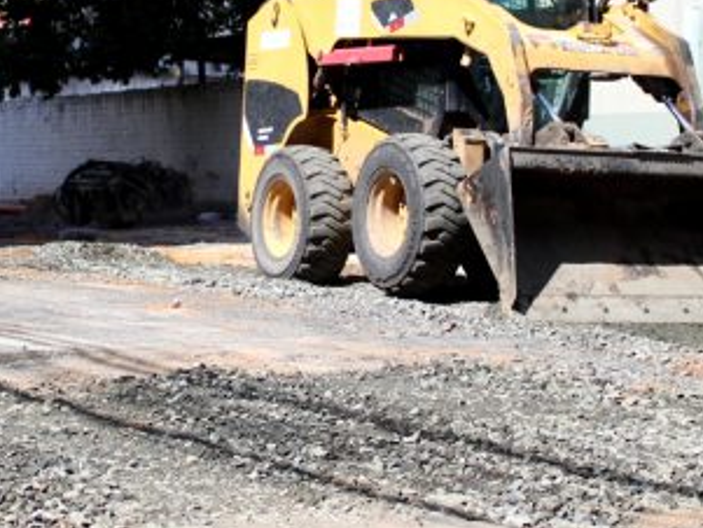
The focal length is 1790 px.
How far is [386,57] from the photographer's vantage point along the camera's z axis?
13.0m

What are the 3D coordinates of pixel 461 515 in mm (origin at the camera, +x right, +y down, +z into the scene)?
(357, 820, 5912)

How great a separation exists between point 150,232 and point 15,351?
1291 cm

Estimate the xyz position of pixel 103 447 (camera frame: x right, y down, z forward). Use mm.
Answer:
(-916, 678, 6609)

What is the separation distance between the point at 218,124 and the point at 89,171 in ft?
7.66

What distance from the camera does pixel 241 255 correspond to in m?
17.4

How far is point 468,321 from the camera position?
10.9 metres

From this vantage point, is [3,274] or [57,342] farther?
[3,274]

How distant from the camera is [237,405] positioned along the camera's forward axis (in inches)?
298

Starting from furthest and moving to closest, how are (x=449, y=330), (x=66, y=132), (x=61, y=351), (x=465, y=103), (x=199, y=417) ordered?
(x=66, y=132) > (x=465, y=103) > (x=449, y=330) > (x=61, y=351) > (x=199, y=417)

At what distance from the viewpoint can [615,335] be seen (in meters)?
10.4

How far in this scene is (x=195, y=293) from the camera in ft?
41.6

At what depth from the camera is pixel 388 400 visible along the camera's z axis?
7.83m

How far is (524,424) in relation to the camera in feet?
24.5

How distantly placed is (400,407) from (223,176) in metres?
18.7

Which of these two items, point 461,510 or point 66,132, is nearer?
point 461,510

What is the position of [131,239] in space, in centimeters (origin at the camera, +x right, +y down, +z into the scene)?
(-242, -27, 1966)

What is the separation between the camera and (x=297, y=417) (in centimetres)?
739

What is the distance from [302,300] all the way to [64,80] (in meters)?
14.2

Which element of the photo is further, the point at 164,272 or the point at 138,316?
the point at 164,272

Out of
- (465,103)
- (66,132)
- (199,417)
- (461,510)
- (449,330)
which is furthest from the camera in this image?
(66,132)

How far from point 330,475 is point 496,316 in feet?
16.0

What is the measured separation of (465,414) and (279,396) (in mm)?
832
